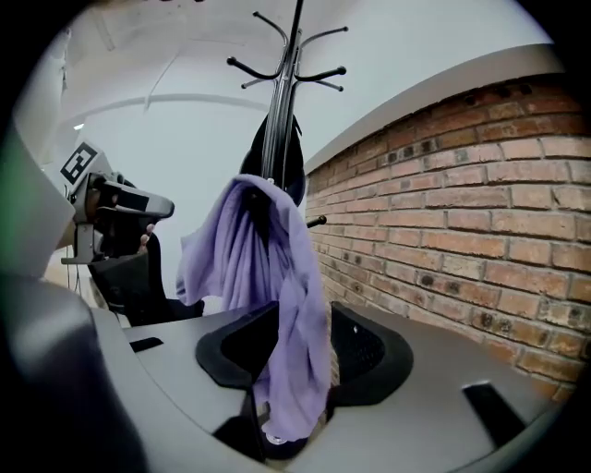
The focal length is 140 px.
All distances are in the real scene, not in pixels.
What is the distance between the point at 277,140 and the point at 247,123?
1.176 m

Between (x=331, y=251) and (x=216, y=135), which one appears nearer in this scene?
(x=331, y=251)

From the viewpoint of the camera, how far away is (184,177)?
0.845 metres

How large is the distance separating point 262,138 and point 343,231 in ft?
1.745

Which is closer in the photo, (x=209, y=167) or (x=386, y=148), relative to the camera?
(x=386, y=148)

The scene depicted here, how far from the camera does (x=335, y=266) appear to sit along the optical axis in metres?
0.701

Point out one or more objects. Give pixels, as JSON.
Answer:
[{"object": "coat rack", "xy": [279, 89]}]

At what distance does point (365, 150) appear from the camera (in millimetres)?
531

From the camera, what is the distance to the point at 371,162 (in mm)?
505

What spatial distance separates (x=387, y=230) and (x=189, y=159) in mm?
1366

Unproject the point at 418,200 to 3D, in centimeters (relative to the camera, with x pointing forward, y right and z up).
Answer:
(33.9, 35.7, 10.8)

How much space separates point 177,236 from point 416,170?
1.411m

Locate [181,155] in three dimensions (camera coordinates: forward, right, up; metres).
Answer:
(0.812, -0.934, 0.632)

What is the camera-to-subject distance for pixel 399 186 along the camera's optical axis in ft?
1.309

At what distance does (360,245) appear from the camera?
1.830 feet

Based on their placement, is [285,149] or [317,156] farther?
[317,156]

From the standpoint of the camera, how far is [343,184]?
678 millimetres

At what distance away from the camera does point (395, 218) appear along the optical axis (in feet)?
1.360
